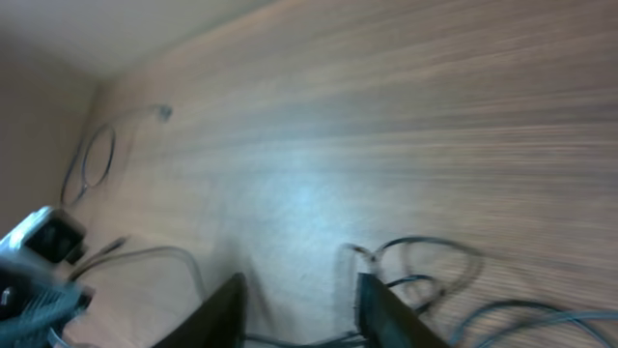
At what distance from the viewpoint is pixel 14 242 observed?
0.915 feet

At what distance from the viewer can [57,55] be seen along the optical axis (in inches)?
30.47

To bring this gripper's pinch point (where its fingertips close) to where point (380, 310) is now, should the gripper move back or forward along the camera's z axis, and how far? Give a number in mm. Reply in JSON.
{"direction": "back", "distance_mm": 24}

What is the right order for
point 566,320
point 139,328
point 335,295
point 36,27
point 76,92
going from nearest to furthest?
1. point 566,320
2. point 335,295
3. point 139,328
4. point 36,27
5. point 76,92

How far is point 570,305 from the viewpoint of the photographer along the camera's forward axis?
190 millimetres

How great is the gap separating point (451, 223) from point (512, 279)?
0.053 metres

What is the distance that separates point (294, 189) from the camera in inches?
13.58

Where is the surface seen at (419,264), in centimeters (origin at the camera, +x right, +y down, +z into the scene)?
(9.0, 7.2, 24.8)

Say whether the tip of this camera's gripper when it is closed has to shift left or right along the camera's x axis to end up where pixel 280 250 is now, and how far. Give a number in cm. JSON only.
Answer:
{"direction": "left", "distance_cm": 2.7}

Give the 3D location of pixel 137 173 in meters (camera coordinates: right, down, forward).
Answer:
(-0.308, 0.001, 0.571)

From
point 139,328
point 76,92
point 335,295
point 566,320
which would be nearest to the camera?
point 566,320

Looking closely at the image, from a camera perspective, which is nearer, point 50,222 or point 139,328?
point 50,222

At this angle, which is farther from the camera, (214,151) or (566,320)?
(214,151)

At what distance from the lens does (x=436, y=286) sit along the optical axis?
236 mm

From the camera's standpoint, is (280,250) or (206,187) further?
(206,187)

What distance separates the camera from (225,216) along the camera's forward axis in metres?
0.397

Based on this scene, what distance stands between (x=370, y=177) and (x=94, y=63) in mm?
823

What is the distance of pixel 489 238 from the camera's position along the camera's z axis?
0.225 meters

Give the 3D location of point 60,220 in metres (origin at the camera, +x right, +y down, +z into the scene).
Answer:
(-0.236, 0.046, 0.299)

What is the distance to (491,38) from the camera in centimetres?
26.5

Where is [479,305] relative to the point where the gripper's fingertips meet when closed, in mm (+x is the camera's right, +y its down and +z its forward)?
(121, 58, 122)

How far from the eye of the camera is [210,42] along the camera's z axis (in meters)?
0.554

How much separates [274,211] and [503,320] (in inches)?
8.98

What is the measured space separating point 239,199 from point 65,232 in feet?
0.583

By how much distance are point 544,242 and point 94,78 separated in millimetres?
1020

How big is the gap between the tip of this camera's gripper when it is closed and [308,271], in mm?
218

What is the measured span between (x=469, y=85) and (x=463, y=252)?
139mm
